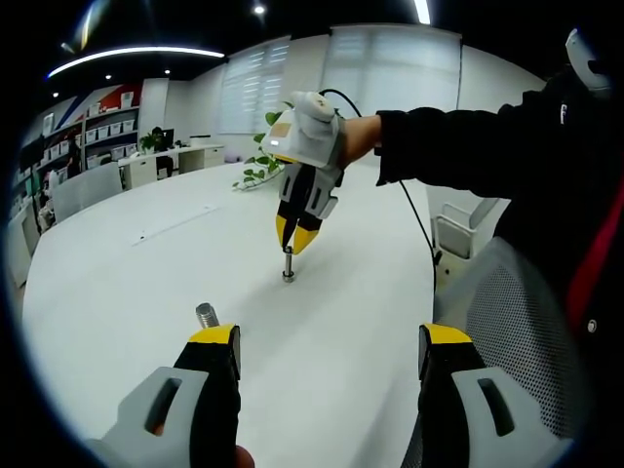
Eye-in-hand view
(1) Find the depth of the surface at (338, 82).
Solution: 221.3 centimetres
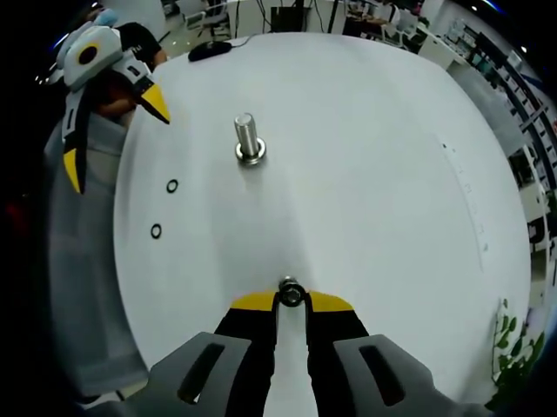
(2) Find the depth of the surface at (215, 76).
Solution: 26.7 centimetres
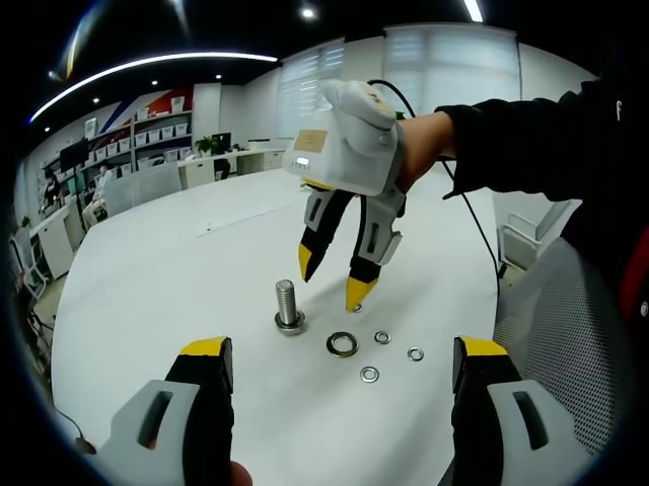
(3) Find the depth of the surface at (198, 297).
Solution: 26.2 centimetres
